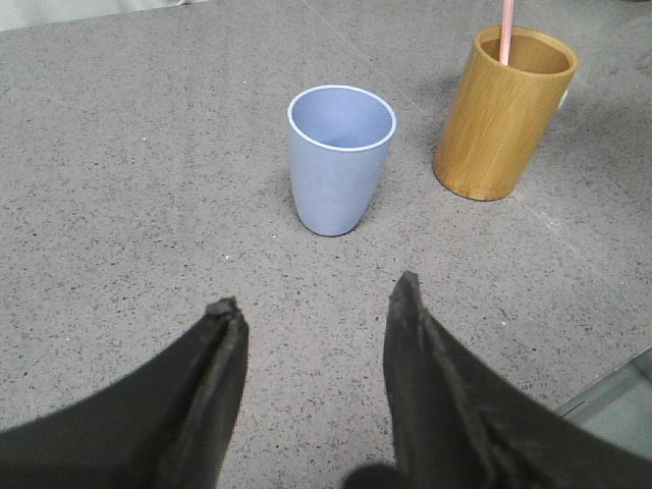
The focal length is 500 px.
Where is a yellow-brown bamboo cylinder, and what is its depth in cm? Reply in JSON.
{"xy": [505, 106], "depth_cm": 39.5}
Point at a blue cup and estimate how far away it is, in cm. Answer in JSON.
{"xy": [342, 126], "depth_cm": 40.6}
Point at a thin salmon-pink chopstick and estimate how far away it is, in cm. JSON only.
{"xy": [503, 46], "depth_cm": 42.4}
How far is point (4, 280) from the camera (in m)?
0.367
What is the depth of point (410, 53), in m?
0.646
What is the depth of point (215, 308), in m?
0.106
